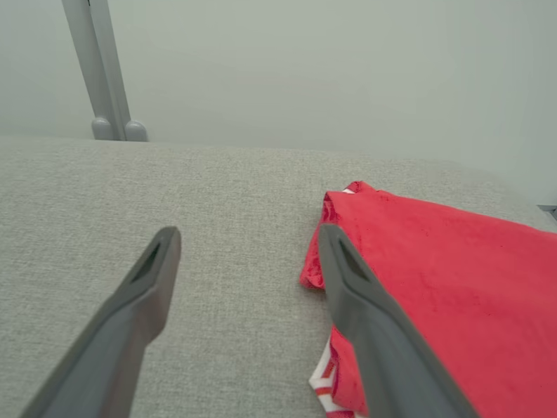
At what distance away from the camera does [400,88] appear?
62.7 cm

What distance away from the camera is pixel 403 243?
234 millimetres

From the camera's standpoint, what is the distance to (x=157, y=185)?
0.291 m

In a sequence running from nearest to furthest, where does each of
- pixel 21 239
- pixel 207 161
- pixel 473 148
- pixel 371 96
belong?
pixel 21 239 → pixel 207 161 → pixel 371 96 → pixel 473 148

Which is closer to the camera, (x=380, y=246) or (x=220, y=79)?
(x=380, y=246)

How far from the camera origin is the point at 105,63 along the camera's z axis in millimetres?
572

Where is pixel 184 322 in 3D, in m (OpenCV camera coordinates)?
(-0.054, 0.066, 0.197)

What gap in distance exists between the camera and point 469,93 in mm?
637

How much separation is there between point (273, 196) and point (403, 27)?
0.428 m

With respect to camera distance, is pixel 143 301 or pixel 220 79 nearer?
pixel 143 301

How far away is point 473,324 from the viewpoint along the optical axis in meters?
0.195

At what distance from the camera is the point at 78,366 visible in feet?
0.192

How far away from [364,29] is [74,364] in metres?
0.614

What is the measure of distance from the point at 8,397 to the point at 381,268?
21.1cm

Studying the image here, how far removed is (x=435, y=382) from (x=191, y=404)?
0.139 m

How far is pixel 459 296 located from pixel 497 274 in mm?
35

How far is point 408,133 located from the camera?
0.685 meters

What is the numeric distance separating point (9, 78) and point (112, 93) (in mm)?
199

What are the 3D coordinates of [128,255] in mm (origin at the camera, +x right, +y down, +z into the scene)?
(-102, 32, 226)

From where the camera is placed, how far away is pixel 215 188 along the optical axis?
0.974ft

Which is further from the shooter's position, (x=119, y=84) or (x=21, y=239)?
(x=119, y=84)

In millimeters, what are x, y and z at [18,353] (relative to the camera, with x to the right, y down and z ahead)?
(-139, 78, 168)

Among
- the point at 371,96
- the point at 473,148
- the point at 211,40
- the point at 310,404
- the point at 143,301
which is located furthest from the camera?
the point at 473,148
